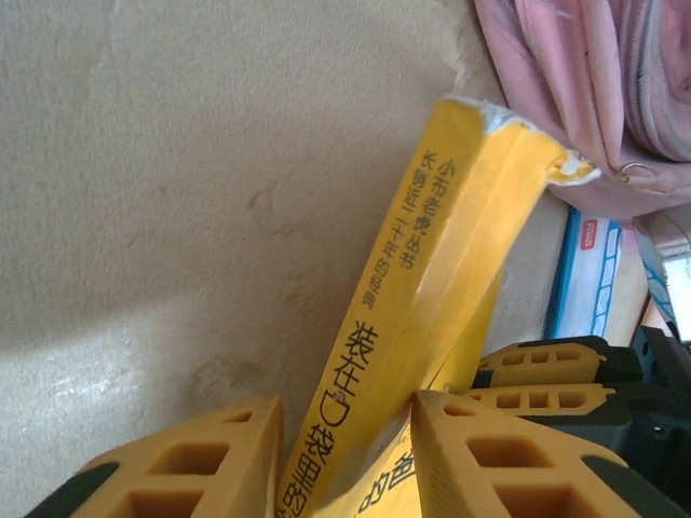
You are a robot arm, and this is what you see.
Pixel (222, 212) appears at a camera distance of 11.6cm.
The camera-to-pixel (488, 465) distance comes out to 7.4cm.
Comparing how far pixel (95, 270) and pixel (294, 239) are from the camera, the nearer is pixel (95, 270).
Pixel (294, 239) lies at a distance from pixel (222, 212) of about 2.5cm.
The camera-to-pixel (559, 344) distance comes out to 17.5cm.
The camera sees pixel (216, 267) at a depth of 12.0cm.
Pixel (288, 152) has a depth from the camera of 12.3cm.
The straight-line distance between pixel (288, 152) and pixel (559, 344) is 13.5cm.
